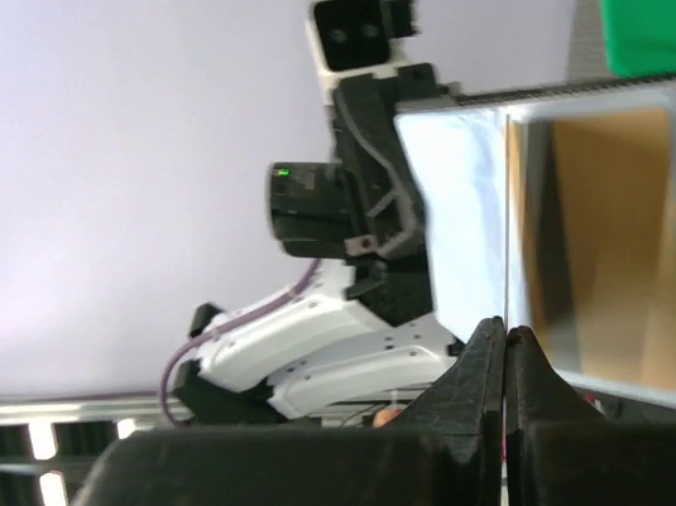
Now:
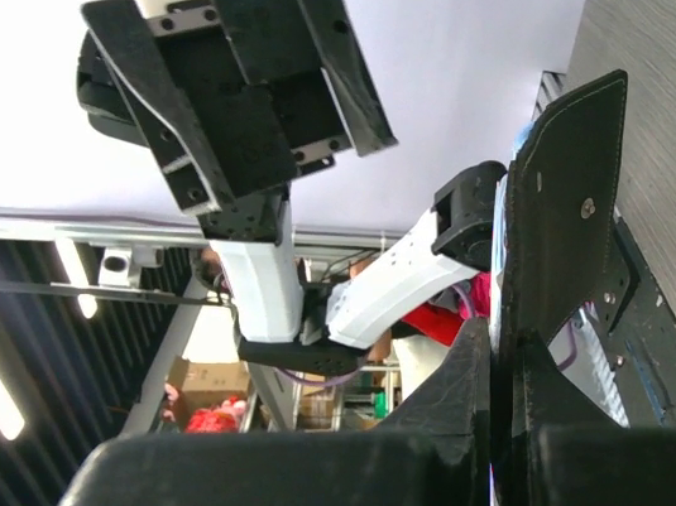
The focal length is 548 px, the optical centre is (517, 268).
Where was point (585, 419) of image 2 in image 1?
on the gripper
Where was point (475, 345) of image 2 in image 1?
on the gripper
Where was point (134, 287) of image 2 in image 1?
hidden
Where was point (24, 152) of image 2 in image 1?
[71, 336]
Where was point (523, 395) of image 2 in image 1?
on the gripper
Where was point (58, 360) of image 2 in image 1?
out of view
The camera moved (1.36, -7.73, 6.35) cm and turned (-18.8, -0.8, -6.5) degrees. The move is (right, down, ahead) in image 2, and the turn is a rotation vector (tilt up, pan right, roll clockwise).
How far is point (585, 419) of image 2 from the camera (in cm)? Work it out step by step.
In image 1: it moves with the camera, so can't triangulate
Depth by eye ~ 8.4 cm
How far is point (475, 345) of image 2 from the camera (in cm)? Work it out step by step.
In image 1: it moves with the camera, so can't triangulate
Depth by eye ~ 12.1 cm
